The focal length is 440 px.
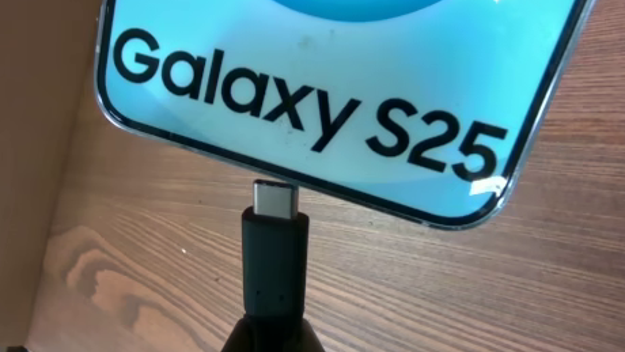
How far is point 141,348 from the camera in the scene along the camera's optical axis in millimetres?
516

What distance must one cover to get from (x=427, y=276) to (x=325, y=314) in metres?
0.095

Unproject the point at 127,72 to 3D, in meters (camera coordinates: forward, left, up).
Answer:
(0.084, 0.037, 0.020)

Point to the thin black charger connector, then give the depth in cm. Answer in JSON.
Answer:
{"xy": [277, 253], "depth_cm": 8.5}

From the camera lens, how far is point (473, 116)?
0.263 feet

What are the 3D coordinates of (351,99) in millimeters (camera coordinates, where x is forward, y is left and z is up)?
(82, -7, 14)

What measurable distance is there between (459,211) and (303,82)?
0.122 feet

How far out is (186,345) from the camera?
46.7cm

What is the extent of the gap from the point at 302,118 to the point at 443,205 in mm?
30

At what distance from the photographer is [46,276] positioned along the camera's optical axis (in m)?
0.720

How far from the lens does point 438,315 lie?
1.026ft

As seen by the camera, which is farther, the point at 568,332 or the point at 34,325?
the point at 34,325

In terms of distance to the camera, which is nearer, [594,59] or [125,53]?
[125,53]

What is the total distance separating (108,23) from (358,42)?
0.049 metres

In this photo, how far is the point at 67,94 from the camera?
0.739 metres

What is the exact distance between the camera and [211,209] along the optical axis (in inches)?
18.86

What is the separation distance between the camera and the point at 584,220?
10.71 inches

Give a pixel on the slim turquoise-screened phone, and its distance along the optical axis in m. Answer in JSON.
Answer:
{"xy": [347, 56], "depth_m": 0.080}

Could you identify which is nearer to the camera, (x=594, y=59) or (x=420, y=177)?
(x=420, y=177)
